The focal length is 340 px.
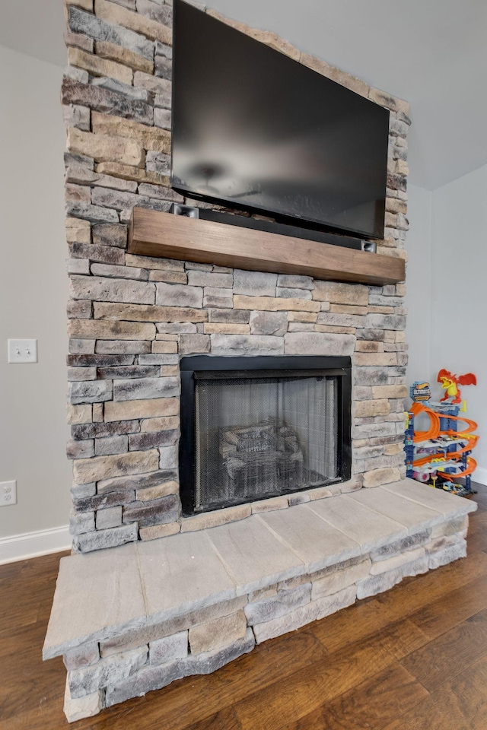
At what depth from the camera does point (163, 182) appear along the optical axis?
4.27 feet

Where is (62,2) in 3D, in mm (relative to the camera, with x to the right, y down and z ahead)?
(-733, -1464, 1374)

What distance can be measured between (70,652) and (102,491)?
44 centimetres

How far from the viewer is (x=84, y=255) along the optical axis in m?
1.17

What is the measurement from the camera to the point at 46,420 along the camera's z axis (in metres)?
1.69

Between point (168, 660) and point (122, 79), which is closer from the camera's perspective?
point (168, 660)

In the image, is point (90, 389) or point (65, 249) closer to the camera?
point (90, 389)

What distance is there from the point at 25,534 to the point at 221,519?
1012mm

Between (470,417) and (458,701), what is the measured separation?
2.20 meters

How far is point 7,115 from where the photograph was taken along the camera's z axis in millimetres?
1565

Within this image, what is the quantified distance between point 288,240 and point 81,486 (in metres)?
1.20

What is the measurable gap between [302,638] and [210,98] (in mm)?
2034

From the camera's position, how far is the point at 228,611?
1093mm

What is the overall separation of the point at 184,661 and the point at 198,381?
3.03 feet

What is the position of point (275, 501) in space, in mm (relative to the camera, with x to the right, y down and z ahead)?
(143, 620, 1546)

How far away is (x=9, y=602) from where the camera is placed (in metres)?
1.35

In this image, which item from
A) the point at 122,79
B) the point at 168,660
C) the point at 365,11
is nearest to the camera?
the point at 168,660

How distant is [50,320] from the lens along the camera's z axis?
1.69 metres

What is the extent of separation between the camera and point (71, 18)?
3.79ft

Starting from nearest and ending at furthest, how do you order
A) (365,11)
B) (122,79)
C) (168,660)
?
(168,660), (122,79), (365,11)

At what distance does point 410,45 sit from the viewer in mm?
1631

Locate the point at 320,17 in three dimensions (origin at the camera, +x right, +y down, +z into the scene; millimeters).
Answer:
(336, -1509, 1479)

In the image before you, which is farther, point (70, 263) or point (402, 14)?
point (402, 14)
